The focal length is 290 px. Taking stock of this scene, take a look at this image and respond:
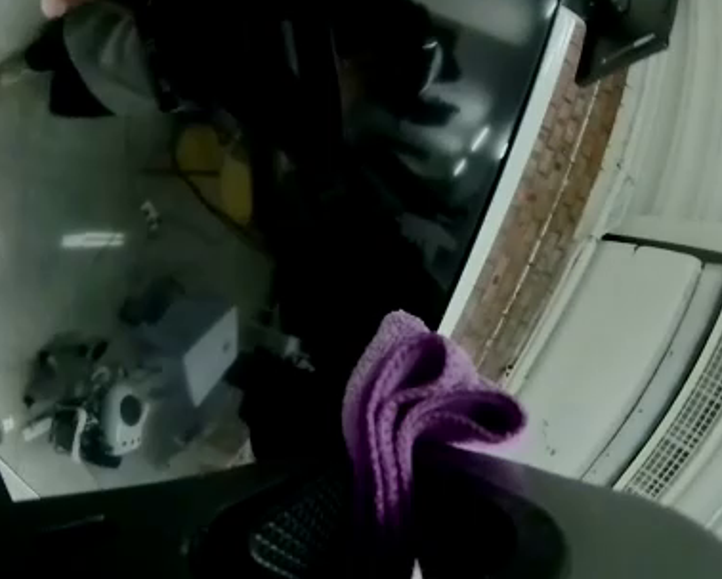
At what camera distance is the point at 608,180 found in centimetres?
93.8

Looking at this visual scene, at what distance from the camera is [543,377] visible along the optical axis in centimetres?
100.5

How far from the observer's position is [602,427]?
686 mm

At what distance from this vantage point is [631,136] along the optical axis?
2.844 ft

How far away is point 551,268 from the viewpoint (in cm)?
110.5

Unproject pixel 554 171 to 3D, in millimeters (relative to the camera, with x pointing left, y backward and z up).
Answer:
(-788, -1005, 504)

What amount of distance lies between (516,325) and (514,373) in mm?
213

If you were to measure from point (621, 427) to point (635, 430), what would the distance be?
0.048 m

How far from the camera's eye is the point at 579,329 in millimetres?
915

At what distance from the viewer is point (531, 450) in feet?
2.981

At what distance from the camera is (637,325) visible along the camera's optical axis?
0.689 m

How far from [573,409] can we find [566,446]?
13.3 centimetres

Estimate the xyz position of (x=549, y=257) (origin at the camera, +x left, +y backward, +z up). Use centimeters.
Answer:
(-80.2, -109.1, 15.0)

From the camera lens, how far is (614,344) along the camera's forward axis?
0.750m

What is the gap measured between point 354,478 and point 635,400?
3.396 ft

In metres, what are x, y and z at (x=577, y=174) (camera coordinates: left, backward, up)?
(-0.913, -1.007, 0.508)
